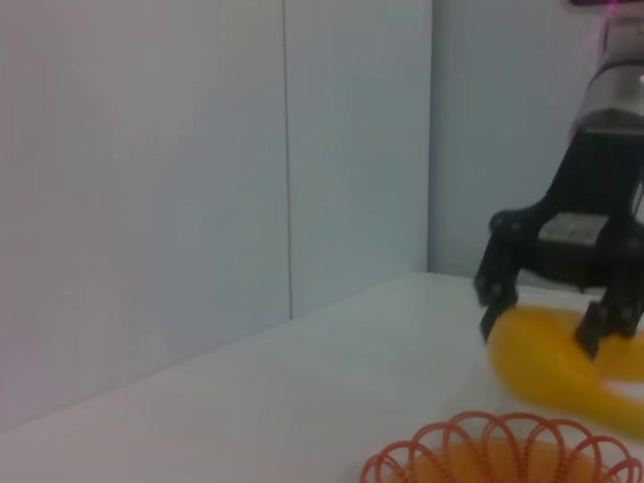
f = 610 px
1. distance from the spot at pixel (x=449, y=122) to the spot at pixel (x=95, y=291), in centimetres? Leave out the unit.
62.5
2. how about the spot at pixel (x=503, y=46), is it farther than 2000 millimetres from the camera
no
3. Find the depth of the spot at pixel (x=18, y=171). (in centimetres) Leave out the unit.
48.9
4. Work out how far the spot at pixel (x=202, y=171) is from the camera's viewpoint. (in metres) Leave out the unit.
0.636
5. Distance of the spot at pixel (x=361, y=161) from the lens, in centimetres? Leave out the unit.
85.6
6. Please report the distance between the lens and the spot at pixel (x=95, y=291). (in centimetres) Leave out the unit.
55.7
